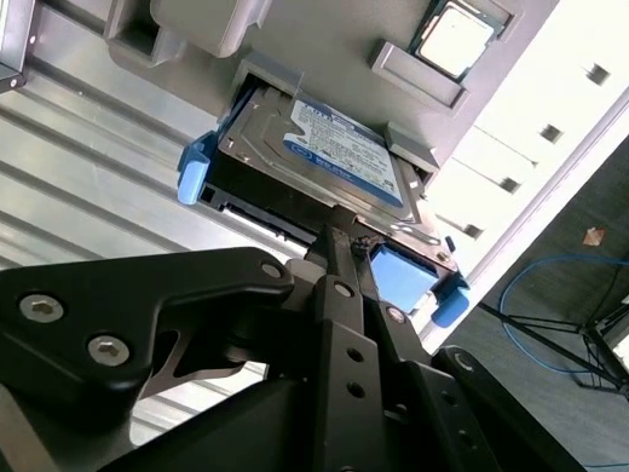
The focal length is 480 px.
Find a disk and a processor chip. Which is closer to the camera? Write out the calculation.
Disk: pixel (316, 151), depth ≈ 20.8 cm
Processor chip: pixel (456, 38), depth ≈ 26.3 cm
Depths: 20.8 < 26.3
Answer: disk
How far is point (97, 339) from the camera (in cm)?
7.3
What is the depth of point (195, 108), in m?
0.305
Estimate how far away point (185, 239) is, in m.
0.357
